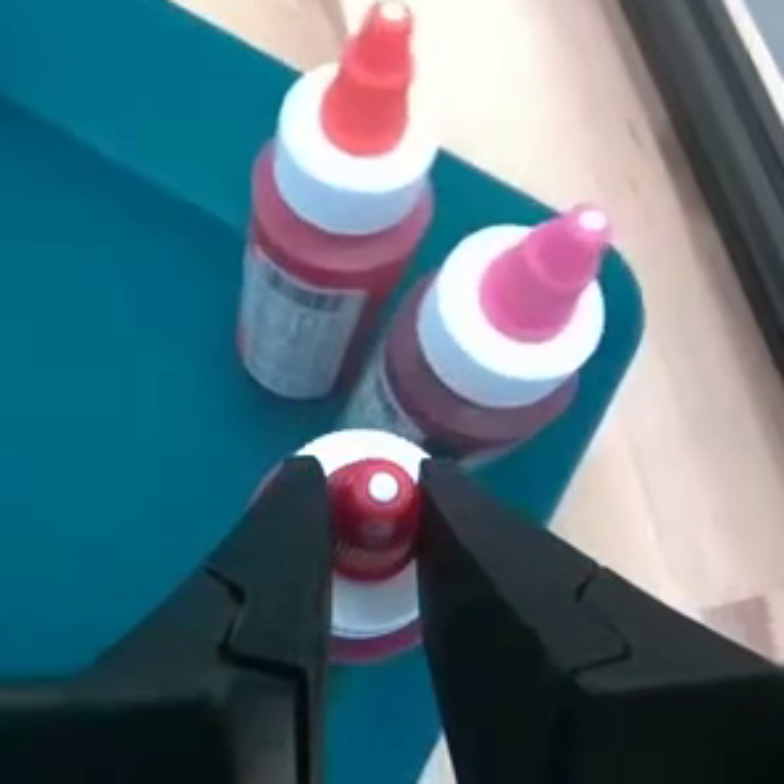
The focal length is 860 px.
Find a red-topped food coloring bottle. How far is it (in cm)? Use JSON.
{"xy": [340, 185], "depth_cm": 14.0}
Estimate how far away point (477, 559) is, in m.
0.077
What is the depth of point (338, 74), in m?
0.133
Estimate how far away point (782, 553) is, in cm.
22.1
